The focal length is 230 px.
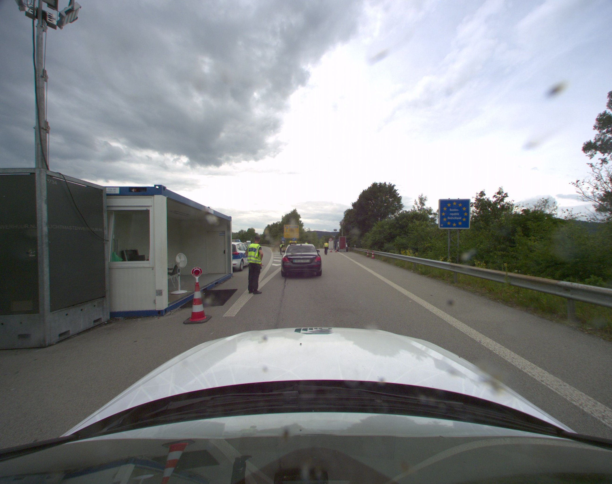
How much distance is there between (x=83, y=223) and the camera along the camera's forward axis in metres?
4.18

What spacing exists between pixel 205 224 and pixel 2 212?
7272mm

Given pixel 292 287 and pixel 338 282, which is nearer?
pixel 292 287

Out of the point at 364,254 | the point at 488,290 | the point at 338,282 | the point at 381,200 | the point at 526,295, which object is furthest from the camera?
the point at 381,200

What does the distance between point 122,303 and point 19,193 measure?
2490 mm

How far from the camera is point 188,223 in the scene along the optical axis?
1072cm

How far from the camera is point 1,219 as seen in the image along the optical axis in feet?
11.6

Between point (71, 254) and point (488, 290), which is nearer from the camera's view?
point (71, 254)

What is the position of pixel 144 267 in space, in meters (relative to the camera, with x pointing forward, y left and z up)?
(4.97, 3.59, -0.57)

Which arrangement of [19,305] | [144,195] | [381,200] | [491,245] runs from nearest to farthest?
[19,305] < [144,195] < [491,245] < [381,200]

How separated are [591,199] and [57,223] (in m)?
15.1

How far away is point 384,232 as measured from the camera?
2254 cm

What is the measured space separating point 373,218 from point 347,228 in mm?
20013

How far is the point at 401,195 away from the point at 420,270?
34.1 m

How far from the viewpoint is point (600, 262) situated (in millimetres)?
7052

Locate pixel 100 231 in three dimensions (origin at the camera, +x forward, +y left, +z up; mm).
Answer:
(4518, 4131, 176)

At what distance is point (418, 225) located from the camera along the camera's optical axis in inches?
853

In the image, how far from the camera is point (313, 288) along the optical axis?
24.8 feet

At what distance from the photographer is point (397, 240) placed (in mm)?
19531

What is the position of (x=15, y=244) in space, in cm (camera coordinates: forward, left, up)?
(353, 455, -6)

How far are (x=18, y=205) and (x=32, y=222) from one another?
0.31 metres

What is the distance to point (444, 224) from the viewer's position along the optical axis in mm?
11666
